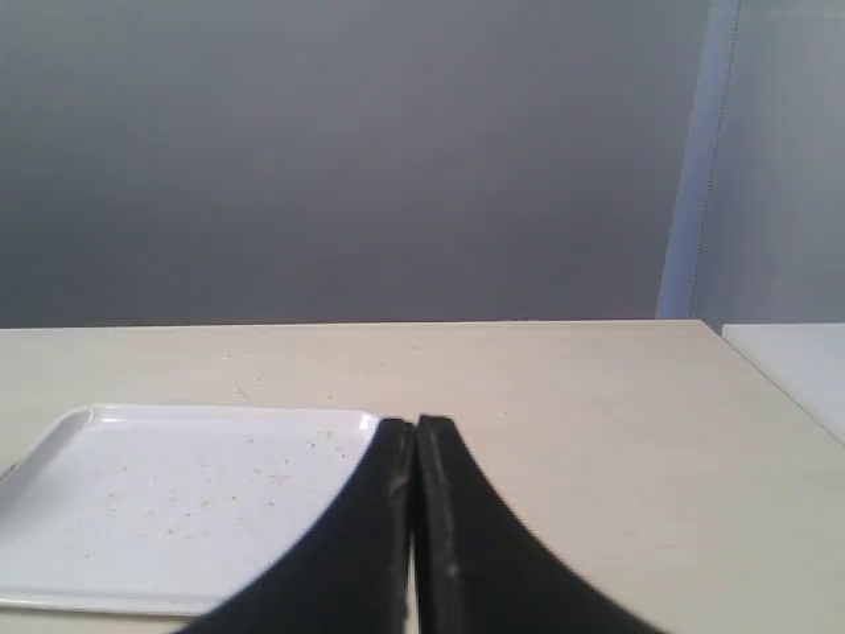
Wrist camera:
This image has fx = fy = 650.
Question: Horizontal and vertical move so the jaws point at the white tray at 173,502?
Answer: Left 162 millimeters, down 215 millimeters.

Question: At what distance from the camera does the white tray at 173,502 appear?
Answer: 443 millimeters.

